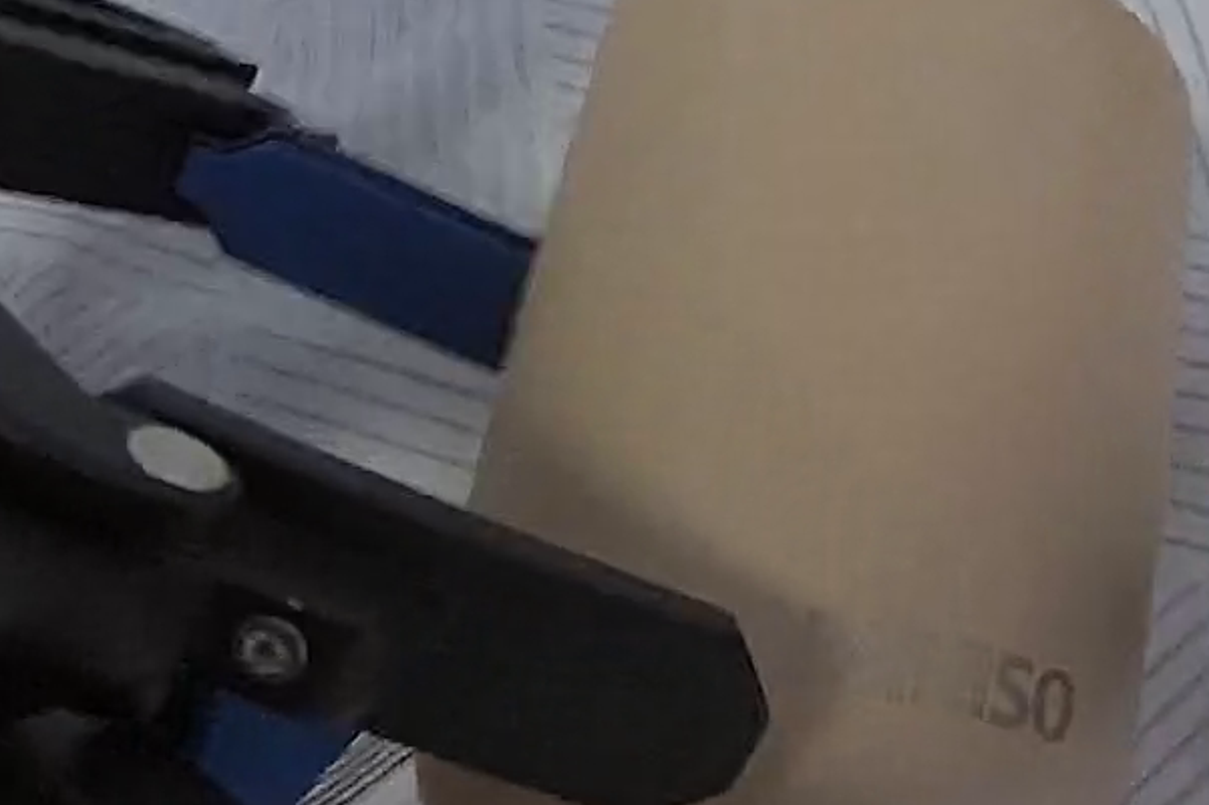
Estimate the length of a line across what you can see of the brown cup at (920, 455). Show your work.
Real size ≈ 6.3 cm
Edges: (504, 374), (1169, 504)
Size in pixels = sqrt((1169 - 504)^2 + (504 - 374)^2) = 678 px
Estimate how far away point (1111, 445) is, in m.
0.13
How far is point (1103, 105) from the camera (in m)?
0.14
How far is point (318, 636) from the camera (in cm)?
8.9
